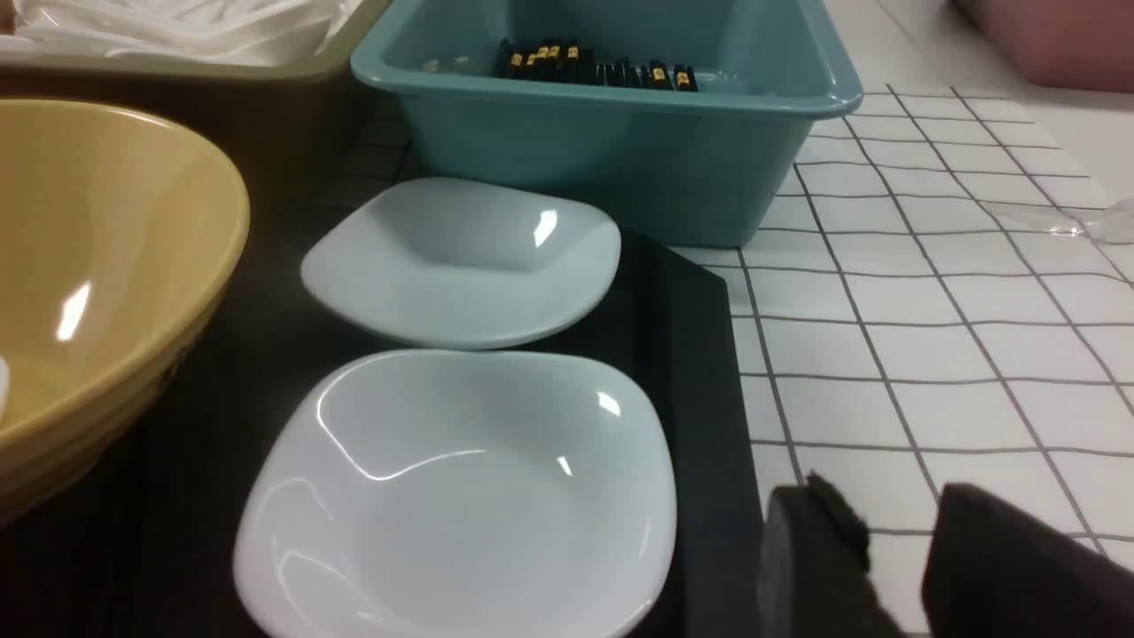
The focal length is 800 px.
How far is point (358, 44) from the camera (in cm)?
37.8
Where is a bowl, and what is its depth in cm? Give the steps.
Location: (462, 506)
Endpoints: (251, 494), (674, 494)
Apparent span = 674 - 251 = 423 px
Real span: about 12.7 cm
Distance from the camera = focal length * real span / apparent span = 800 * 12.7 / 423 = 24.0 cm
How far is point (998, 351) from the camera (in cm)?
35.7
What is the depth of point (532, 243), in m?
0.384
